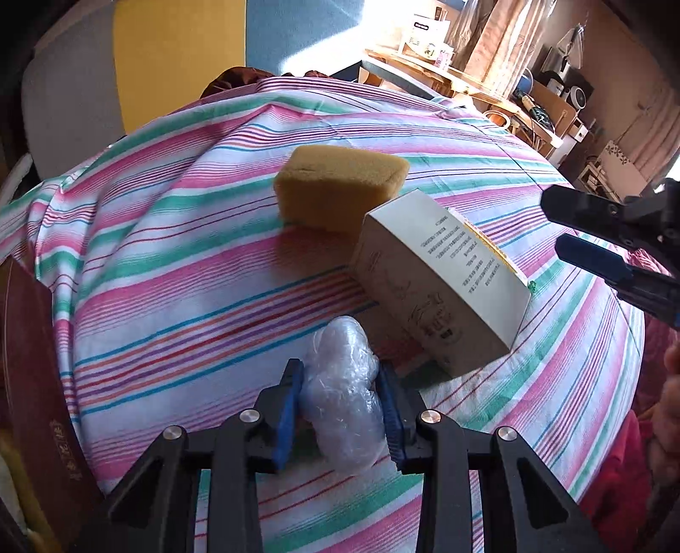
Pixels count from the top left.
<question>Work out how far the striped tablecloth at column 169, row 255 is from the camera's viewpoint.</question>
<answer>14.5 cm</answer>
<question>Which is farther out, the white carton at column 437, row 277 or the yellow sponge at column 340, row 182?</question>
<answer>The yellow sponge</answer>
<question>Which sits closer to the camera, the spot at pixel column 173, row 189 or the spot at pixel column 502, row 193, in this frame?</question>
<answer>The spot at pixel column 173, row 189</answer>
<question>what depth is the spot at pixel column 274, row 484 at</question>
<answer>9.8 cm</answer>
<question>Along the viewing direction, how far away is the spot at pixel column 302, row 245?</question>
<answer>16.7 cm</answer>
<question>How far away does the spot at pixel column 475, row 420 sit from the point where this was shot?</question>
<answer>13.0 cm</answer>
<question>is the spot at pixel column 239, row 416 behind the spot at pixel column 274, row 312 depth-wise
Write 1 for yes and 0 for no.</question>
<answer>0</answer>
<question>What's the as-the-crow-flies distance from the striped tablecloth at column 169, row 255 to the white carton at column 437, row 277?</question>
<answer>16.0 cm</answer>
